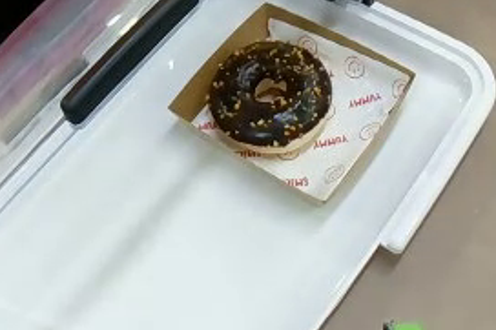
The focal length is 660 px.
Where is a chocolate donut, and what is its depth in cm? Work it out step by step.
Location: (268, 95)
Edge pixels: (213, 77), (325, 115)
Span in pixels = sqrt((325 - 213)**2 + (115 - 77)**2) = 118 px
Physical span ~ 9.1 cm
Depth = focal length * physical span / span in pixels = 660 * 9.1 / 118 = 50.9 cm
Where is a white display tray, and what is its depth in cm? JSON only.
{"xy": [155, 279], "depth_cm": 46.1}
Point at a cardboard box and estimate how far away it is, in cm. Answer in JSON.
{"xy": [354, 152], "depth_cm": 47.7}
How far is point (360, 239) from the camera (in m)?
0.445
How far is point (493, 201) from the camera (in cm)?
44.5
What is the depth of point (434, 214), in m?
0.450
